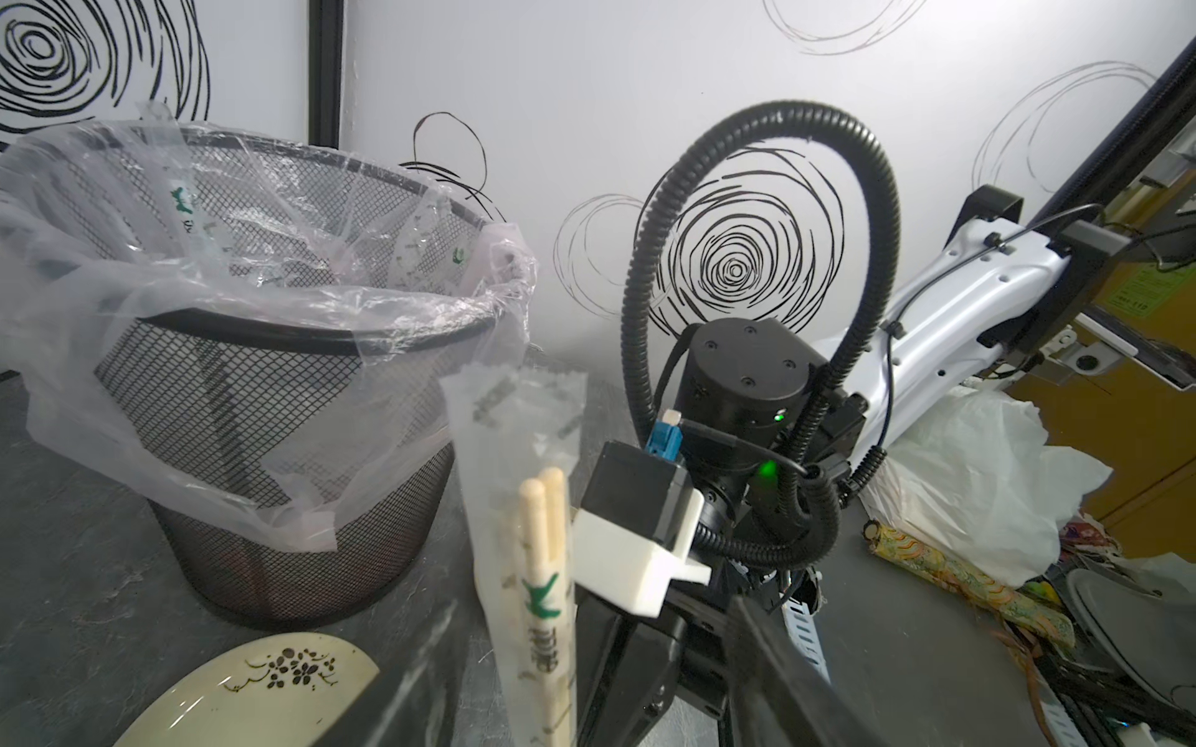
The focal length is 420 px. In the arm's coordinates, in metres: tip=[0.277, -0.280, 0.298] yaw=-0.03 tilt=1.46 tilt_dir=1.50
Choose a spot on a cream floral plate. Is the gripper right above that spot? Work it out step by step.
Cream floral plate: pixel (271, 691)
Where the gripper would land: (578, 639)
Error right in the image ~ -0.127 m
Error up in the image ~ 0.074 m (measured parallel to the ground, though from here the point appears below the landing spot)
Image right, in the arm's axes = (cos(yaw), sin(yaw)) = (cos(-0.03), sin(-0.03)) = (1.000, -0.030)
Image up, in the arm's axes = (-sin(yaw), cos(yaw)) = (0.030, 1.000)
Move = error right * image right + error up * image up = -0.127 * (1.000, -0.030) + 0.074 * (0.030, 1.000) = (-0.125, 0.078) m
Goal = tip + move = (0.277, -0.280) + (-0.125, 0.078) = (0.152, -0.202) m
Distance to move = sqrt((-0.125)**2 + 0.078**2) = 0.147 m
Lined up (within 0.02 m)? 0.147 >= 0.02, so no
